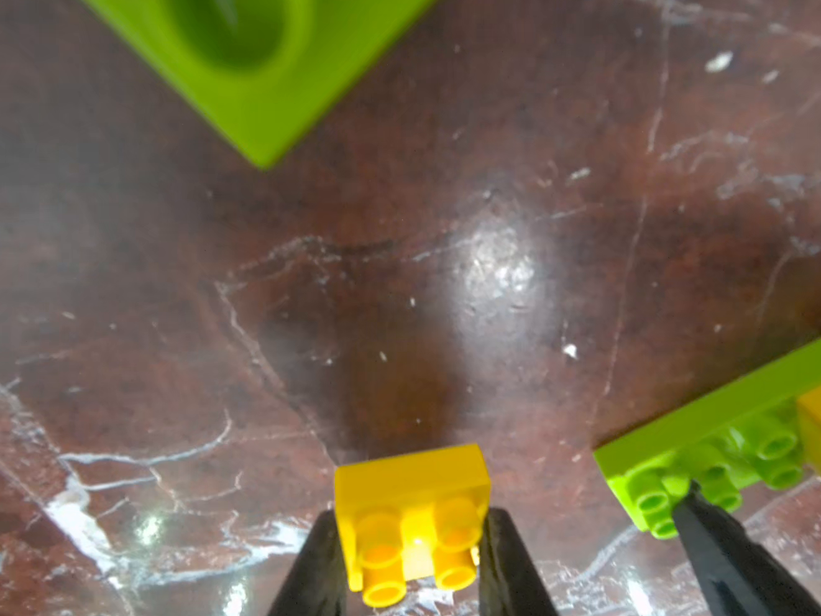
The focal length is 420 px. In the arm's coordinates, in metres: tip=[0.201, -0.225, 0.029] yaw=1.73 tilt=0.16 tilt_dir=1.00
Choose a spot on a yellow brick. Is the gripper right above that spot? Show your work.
Yellow brick: at (411, 503)
Spot straight below the gripper: (417, 537)
Offset right in the image ≈ -0.002 m
Offset up in the image ≈ 0.015 m
Image right, in the arm's axes = (cos(yaw), sin(yaw)) = (cos(1.73), sin(1.73)) = (-0.159, 0.987)
Image up, in the arm's axes = (-sin(yaw), cos(yaw)) = (-0.987, -0.159)
Move = offset right × image right + offset up × image up = -0.002 × (-0.159, 0.987) + 0.015 × (-0.987, -0.159) = (-0.014, -0.004) m
Target = tip + move = (0.201, -0.225) + (-0.014, -0.004) = (0.187, -0.229) m
Distance to move = √((-0.014)² + (-0.004)²) = 0.015 m
Lined up (within 0.02 m)? 0.015 < 0.02, so yes
